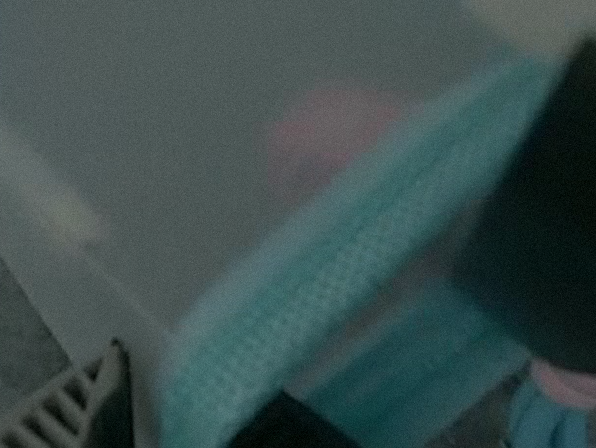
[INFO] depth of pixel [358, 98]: 20.6 centimeters
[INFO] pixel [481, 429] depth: 17.9 centimeters
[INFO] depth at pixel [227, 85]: 20.6 centimeters
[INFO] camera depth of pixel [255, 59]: 21.3 centimeters
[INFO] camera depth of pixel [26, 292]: 19.5 centimeters
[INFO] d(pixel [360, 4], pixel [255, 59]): 3.7 centimeters
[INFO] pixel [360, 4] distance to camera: 23.3 centimeters
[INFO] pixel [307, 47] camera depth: 21.8 centimeters
